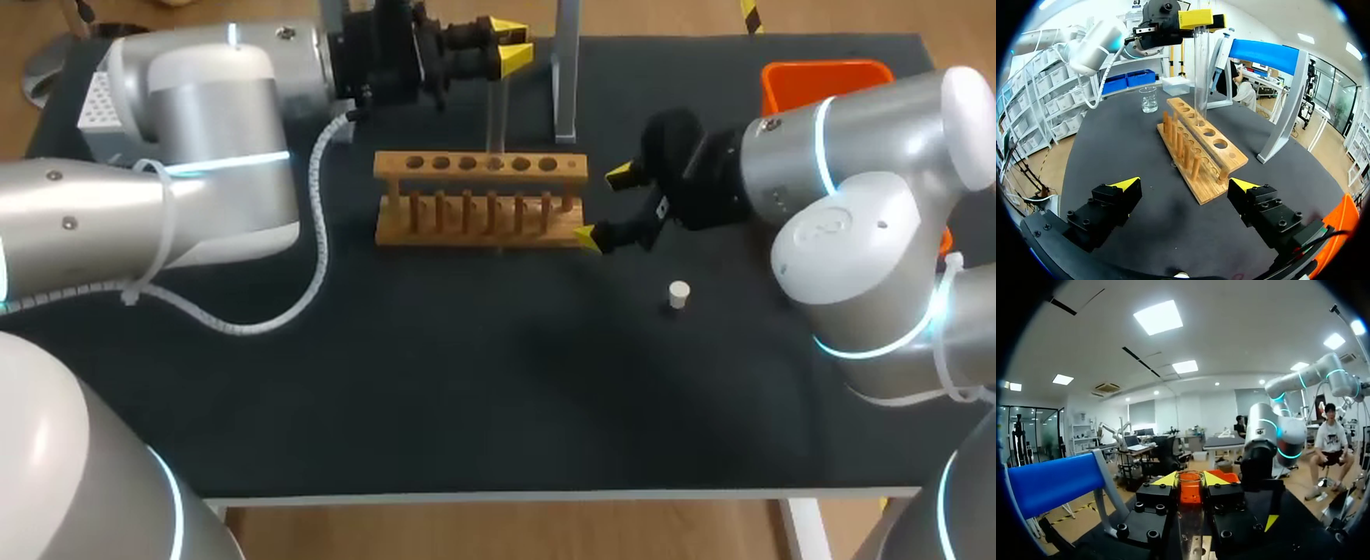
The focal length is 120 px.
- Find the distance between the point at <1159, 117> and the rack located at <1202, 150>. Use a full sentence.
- The Euclidean distance from the point at <1159, 117> to the rack located at <1202, 150> measures 206mm.
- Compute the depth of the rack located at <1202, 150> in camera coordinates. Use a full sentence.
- Seen from the camera, the rack located at <1202, 150> lies at a depth of 266mm.
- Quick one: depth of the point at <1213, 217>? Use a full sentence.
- The camera is separated from the point at <1213, 217> by 164mm.
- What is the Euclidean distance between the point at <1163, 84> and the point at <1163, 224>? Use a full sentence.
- The straight-line distance between the point at <1163, 84> and the point at <1163, 224> is 615mm.
